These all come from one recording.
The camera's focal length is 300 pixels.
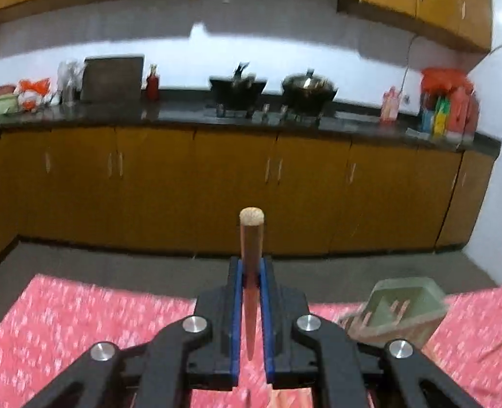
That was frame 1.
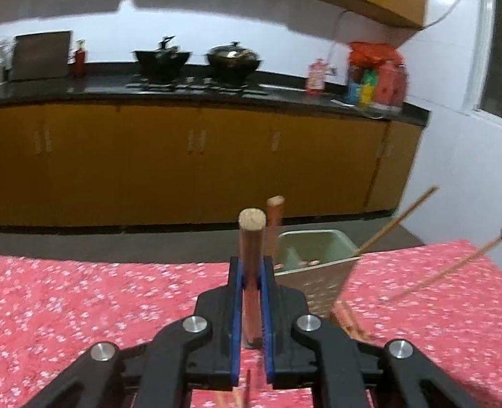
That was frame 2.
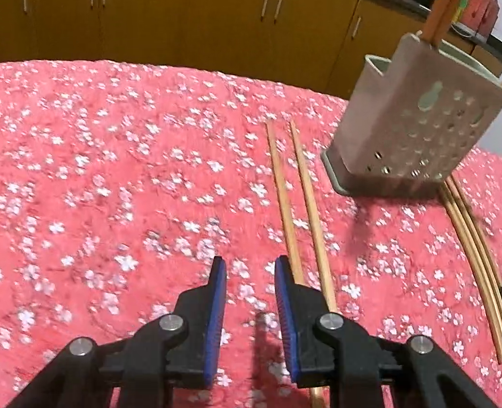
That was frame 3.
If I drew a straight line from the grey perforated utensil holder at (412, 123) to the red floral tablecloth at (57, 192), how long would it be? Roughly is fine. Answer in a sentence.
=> The distance is about 0.3 metres.
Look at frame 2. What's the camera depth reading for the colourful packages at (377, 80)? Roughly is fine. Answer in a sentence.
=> It's roughly 1.8 metres from the lens.
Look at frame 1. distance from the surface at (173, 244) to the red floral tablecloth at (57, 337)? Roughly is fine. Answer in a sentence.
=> That's roughly 1.2 metres.
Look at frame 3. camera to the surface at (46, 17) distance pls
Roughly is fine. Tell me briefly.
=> 0.9 metres.
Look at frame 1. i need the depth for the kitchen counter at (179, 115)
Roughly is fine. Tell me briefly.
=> 1.4 metres from the camera.
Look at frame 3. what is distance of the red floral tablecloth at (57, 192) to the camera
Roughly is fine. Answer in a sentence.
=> The camera is 0.2 metres from the red floral tablecloth at (57, 192).
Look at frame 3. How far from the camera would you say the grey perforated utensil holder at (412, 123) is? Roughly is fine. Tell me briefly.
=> 0.2 metres.
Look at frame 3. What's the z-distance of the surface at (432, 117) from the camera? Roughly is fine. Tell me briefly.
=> Depth: 0.2 metres.
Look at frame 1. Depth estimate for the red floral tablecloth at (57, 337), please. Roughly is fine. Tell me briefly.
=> Around 0.3 metres.
